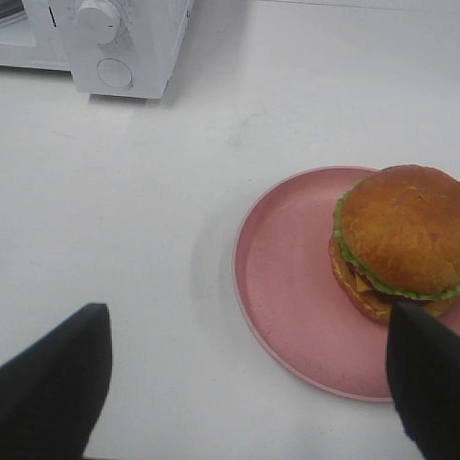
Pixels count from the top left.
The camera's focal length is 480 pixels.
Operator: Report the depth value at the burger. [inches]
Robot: About 12.7 in.
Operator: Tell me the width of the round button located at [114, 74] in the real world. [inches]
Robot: About 1.4 in.
